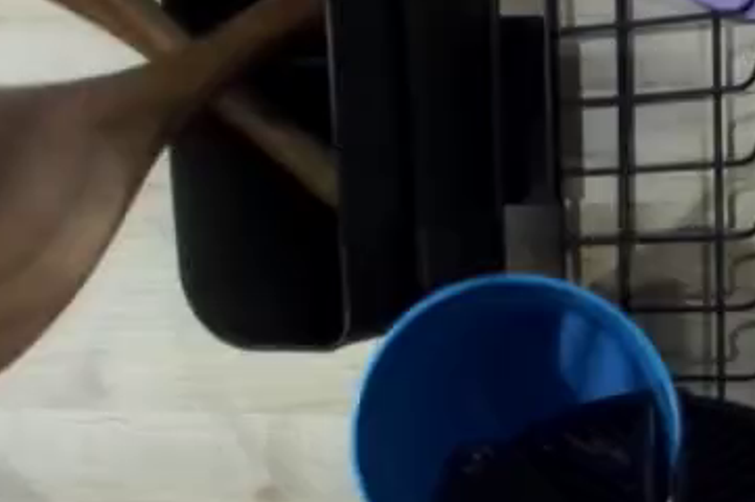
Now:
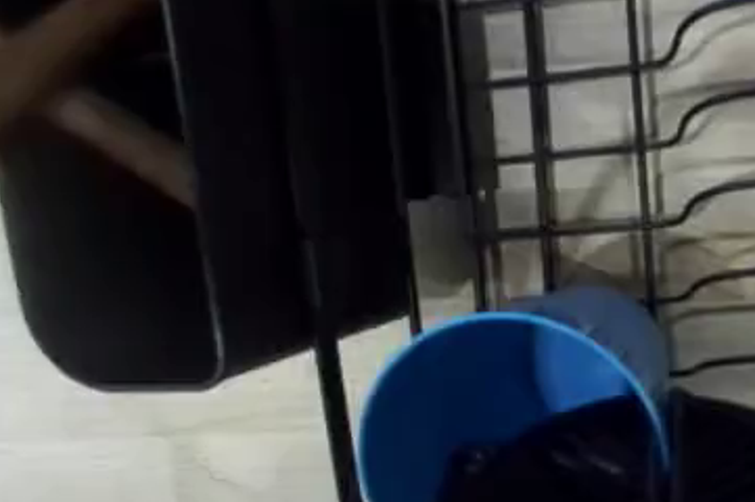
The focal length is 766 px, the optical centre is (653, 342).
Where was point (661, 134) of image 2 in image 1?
[738, 153]
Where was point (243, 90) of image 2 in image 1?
[381, 94]
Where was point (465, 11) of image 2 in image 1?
[564, 36]
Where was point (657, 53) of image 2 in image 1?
[738, 79]
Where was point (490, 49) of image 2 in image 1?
[584, 71]
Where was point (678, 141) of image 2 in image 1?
[753, 160]
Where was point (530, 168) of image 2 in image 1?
[613, 181]
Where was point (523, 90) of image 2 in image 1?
[612, 109]
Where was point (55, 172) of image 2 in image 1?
[217, 159]
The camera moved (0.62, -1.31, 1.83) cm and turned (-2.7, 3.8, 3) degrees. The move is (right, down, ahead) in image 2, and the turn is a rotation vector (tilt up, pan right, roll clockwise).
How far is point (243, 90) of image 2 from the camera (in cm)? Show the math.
Match in image 1: (381, 94)
Lens distortion: small
With the camera's turn undone = (381, 94) rotated by (2.7, -3.8, -3) degrees = (303, 63)
Shift in x = 303 − 243 = 60 px
Pixels from centre = 303 − 653 = -350 px
Depth = (focal length × move right − pixels from centre × move ahead) ÷ shift = (766 × 0.62 − (-350) × 1.83) ÷ 60 = (474.92 − (-640.5)) ÷ 60 = 1115.42 ÷ 60 = 18.6 cm
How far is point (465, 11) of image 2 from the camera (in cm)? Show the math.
Match in image 1: (564, 36)
Lens distortion: small
With the camera's turn undone = (564, 36) rotated by (2.7, -3.8, -3) degrees = (492, -4)
Shift in x = 492 − 465 = 27 px
Pixels from centre = 492 − 653 = -161 px
Depth = (focal length × move right − pixels from centre × move ahead) ÷ shift = (766 × 0.62 − (-161) × 1.83) ÷ 27 = (474.92 − (-294.63)) ÷ 27 = 769.55 ÷ 27 = 28.5 cm
